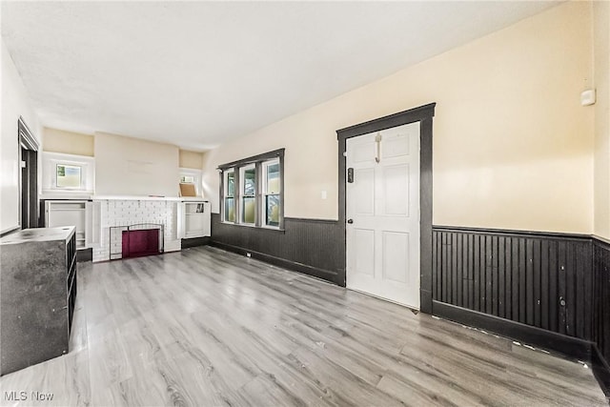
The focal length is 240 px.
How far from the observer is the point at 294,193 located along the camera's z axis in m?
4.28

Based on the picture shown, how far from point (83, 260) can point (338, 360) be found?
5895 millimetres

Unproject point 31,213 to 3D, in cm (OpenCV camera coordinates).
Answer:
(-425, 15, 368)

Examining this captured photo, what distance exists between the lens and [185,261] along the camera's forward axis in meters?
4.98

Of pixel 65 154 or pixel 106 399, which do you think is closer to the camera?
pixel 106 399

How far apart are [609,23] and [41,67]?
17.1 feet

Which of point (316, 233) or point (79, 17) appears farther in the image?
point (316, 233)

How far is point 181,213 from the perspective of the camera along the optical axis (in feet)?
20.2

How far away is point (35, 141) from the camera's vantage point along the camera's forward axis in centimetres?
371

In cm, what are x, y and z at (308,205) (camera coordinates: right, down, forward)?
(6, 3, 404)

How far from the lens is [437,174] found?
259 centimetres

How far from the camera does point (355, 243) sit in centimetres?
338

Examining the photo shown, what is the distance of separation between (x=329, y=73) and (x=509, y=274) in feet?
9.35

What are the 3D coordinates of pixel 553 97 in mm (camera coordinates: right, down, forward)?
(2070, -882, 1969)

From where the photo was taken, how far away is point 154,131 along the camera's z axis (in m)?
5.15

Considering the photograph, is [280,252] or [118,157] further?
[118,157]

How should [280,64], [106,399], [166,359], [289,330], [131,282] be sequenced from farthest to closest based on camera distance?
[131,282] → [280,64] → [289,330] → [166,359] → [106,399]

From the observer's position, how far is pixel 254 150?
5242 mm

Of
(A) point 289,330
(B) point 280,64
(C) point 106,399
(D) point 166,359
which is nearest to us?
(C) point 106,399

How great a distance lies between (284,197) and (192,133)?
110 inches

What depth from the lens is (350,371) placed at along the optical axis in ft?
5.65

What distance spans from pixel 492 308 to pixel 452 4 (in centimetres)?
268

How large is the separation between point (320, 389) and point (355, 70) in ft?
10.3
